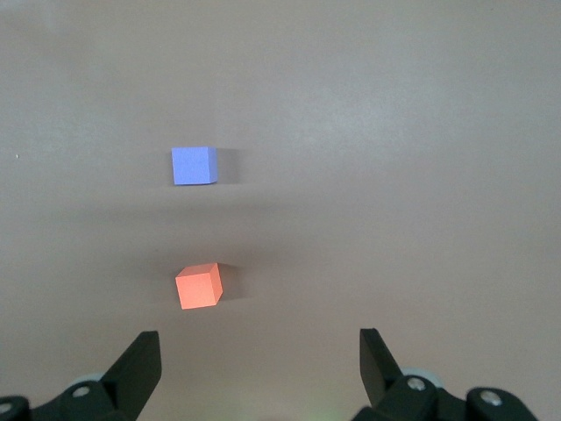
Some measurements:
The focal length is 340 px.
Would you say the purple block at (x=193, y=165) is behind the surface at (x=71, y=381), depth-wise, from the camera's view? no
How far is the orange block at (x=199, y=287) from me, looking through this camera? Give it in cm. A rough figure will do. around 59 centimetres
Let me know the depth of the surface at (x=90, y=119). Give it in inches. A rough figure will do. around 24 inches
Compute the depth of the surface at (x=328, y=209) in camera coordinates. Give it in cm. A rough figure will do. around 62 centimetres
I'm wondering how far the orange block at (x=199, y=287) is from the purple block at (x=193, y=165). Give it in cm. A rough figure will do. around 21 centimetres
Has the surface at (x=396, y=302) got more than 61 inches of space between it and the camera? no
